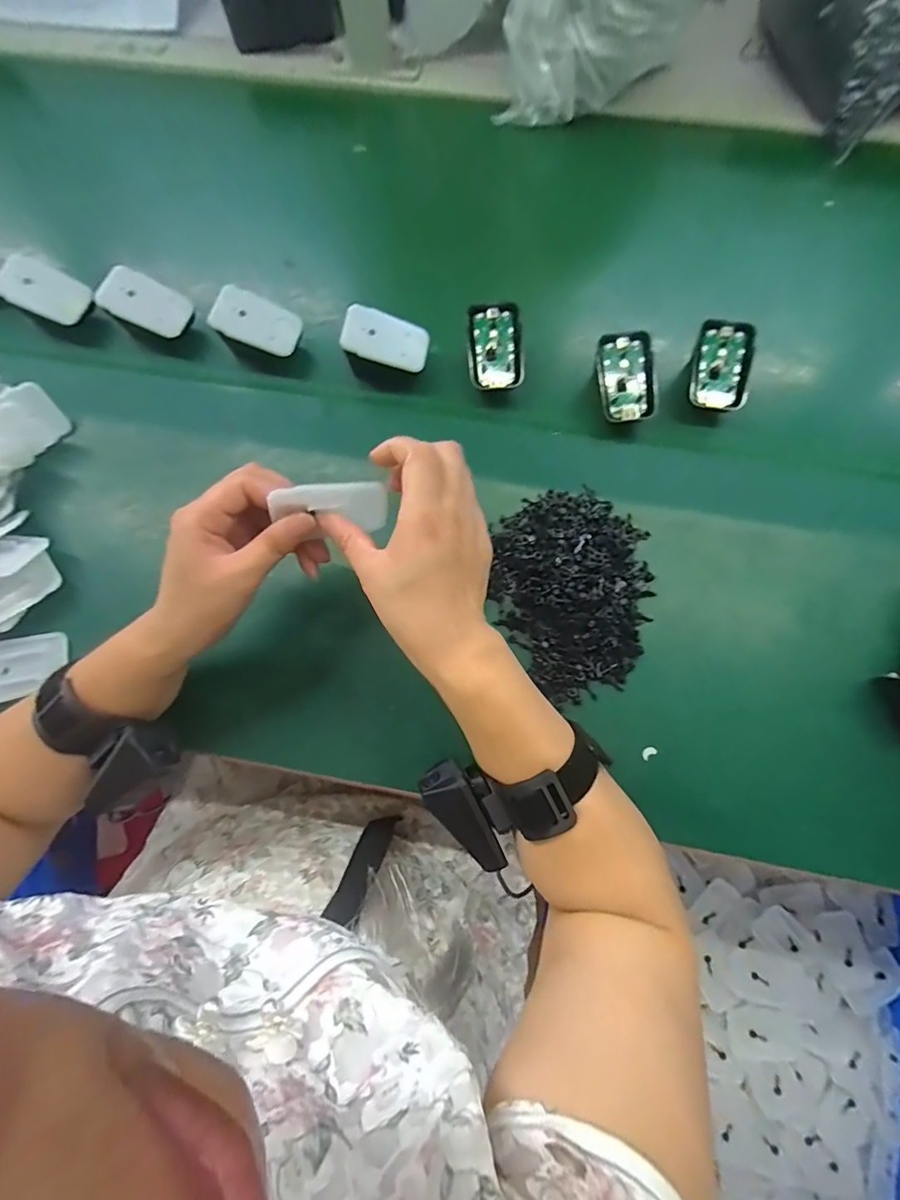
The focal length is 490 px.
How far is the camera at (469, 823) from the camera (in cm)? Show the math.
Edges: (424, 775), (508, 864)
Physical size ~ 7.4 cm
Apparent size = sqrt((508 - 424)**2 + (864 - 775)**2) = 122 px
Depth = focal length * physical size / apparent size = 490 * 7.4 / 122 = 29.7 cm
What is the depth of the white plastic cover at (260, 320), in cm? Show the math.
Edges: (214, 302), (297, 344)
Physical size ~ 8.0 cm
Apparent size = sqrt((297 - 214)**2 + (344 - 302)**2) = 93 px
Depth = focal length * physical size / apparent size = 490 * 8.0 / 93 = 42.2 cm
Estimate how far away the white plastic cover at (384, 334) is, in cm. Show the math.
Edges: (342, 326), (428, 351)
Physical size ~ 7.5 cm
Apparent size = sqrt((428 - 342)**2 + (351 - 326)**2) = 90 px
Depth = focal length * physical size / apparent size = 490 * 7.5 / 90 = 40.8 cm
